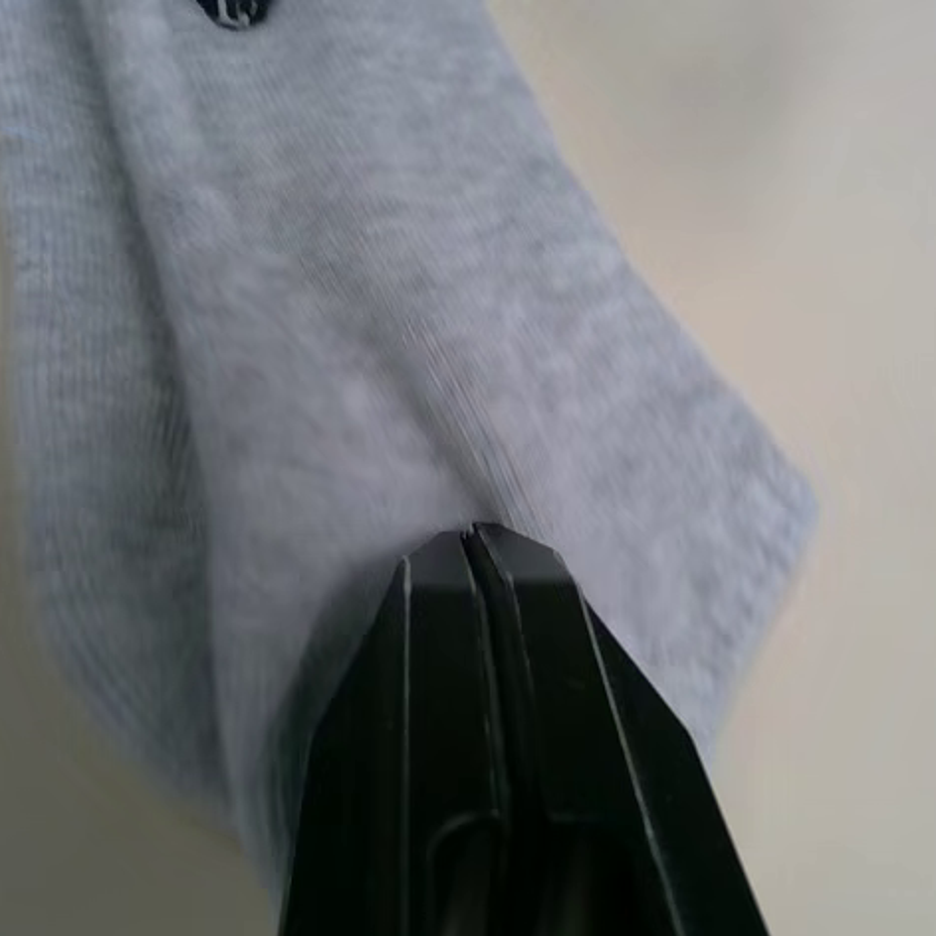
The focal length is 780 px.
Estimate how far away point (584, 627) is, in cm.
6.8
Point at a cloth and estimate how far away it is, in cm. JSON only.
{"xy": [332, 318], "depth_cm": 9.5}
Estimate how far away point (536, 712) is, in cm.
6.0
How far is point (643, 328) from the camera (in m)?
0.110
